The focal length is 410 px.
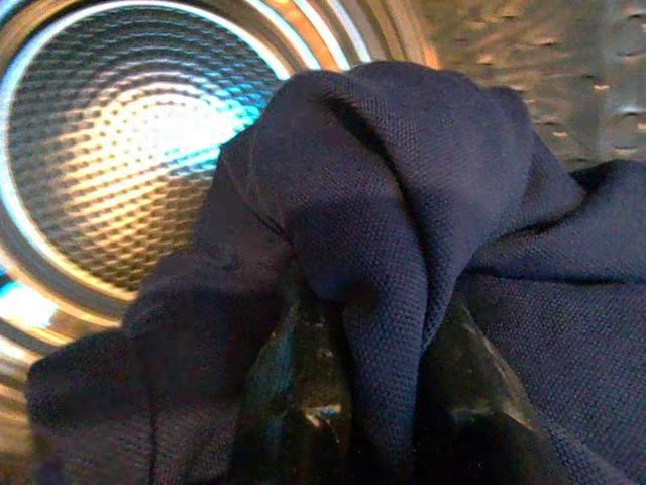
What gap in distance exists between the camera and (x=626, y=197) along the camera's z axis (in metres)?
0.098

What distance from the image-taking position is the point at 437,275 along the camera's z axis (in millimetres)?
62

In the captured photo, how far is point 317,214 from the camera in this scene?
0.226ft

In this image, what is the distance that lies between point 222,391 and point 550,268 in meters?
0.075

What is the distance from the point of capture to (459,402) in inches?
2.25

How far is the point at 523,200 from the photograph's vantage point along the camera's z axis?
0.285 feet

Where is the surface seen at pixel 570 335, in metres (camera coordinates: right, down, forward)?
(0.047, 0.018, 0.078)

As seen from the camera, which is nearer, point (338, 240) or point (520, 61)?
point (338, 240)

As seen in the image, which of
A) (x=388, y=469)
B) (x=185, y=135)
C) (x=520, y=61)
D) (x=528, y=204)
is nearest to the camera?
(x=388, y=469)

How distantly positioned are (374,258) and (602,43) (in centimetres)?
27.4

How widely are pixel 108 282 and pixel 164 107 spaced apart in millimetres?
193

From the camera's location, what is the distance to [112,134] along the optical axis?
415 mm

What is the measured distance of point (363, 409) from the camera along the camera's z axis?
6.1cm

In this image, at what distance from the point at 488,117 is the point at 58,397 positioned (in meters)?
0.098

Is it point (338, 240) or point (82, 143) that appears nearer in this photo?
point (338, 240)

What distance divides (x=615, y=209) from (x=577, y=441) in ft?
0.182

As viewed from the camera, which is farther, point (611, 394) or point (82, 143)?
point (82, 143)

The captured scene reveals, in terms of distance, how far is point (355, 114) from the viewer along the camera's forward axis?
7.2 cm

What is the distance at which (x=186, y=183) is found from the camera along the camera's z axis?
44.8 cm

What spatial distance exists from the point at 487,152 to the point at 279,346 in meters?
0.053

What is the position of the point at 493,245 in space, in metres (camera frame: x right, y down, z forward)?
(0.036, 0.001, 0.089)

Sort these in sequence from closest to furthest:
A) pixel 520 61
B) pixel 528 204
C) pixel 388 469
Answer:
1. pixel 388 469
2. pixel 528 204
3. pixel 520 61

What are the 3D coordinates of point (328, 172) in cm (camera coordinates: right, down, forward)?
(0.0, -1.2, 6.9)
